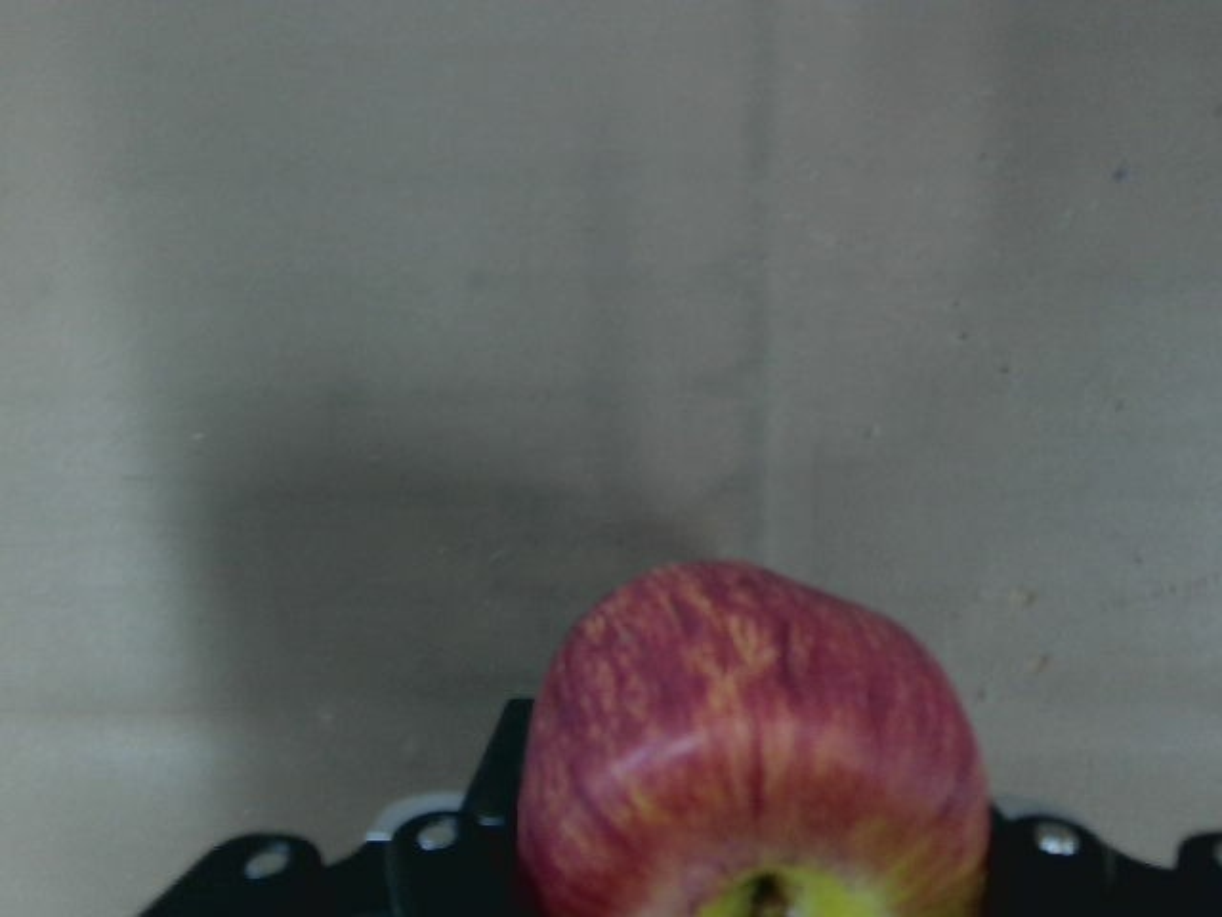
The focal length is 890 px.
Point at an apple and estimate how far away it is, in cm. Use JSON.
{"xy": [753, 749], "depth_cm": 10.1}
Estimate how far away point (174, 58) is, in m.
0.15
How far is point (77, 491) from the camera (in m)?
0.17
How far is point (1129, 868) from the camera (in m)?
0.10
